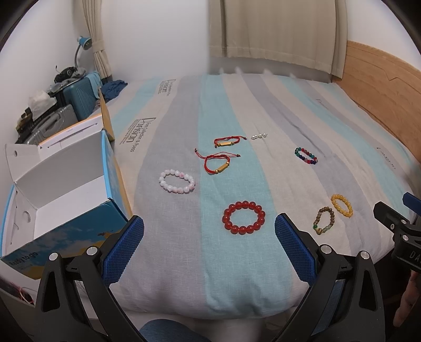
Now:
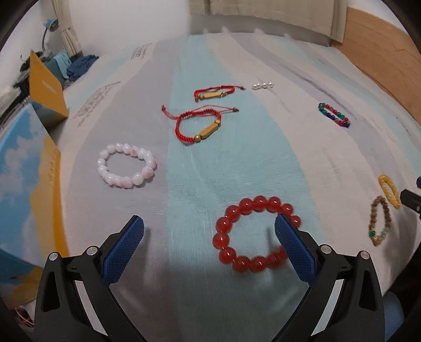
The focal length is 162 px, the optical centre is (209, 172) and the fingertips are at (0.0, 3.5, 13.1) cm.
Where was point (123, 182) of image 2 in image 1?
[178, 190]
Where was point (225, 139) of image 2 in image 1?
[231, 173]
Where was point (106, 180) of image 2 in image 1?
[167, 188]
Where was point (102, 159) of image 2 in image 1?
[162, 177]
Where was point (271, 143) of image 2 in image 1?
[255, 176]
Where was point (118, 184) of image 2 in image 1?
[175, 191]
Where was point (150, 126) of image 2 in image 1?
[188, 161]
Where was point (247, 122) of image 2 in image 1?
[244, 163]
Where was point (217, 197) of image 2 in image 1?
[225, 201]
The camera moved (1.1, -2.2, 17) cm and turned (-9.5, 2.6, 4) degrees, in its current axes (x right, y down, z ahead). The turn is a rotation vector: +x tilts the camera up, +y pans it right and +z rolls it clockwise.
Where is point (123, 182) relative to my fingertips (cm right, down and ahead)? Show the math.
Match in image 1: (178, 190)
Lens distortion: too large to triangulate
Depth ≈ 14.9 cm
Right of the camera ≈ -8.8 cm
Down from the camera ≈ 1.0 cm
Offset = (right, down, depth) - fingertips = (-8.8, 1.0, 14.9) - (0.0, 3.5, 13.1) = (-8.8, -2.5, 1.8) cm
Would closing now pinch that exact spot? no
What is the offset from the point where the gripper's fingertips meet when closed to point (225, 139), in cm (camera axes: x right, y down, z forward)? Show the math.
Match in image 1: (231, 173)
Lens distortion: small
Corrected for the turn = (231, 173) rotated by (9.5, -2.6, -4) degrees = (223, 145)
Parallax in y = 145 - 139 = 6 px, too small to triangulate
Depth ≈ 18.9 cm
Right of the camera ≈ 2.0 cm
Down from the camera ≈ -4.0 cm
Offset = (right, down, depth) - fingertips = (2.0, -4.0, 18.9) - (0.0, 3.5, 13.1) = (2.0, -7.5, 5.8) cm
Would closing now pinch that exact spot? no
